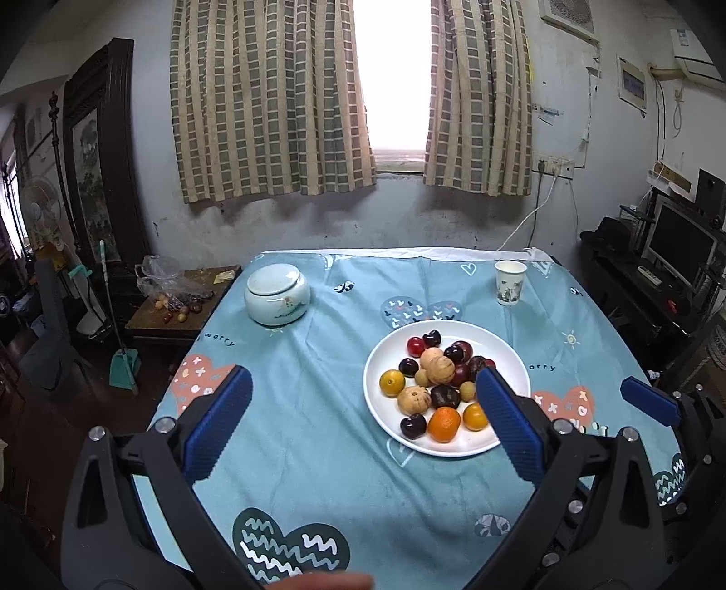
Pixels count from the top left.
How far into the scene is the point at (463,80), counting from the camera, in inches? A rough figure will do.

Its depth is about 28 in.

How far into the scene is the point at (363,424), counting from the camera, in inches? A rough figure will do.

Its depth is about 14 in.

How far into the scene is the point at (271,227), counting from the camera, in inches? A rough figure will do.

Its depth is about 48 in.

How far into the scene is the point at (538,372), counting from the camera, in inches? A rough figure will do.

Its depth is about 16 in.

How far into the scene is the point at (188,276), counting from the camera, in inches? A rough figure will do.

Its depth is about 49 in.

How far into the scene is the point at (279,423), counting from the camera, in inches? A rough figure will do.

Its depth is about 14 in.

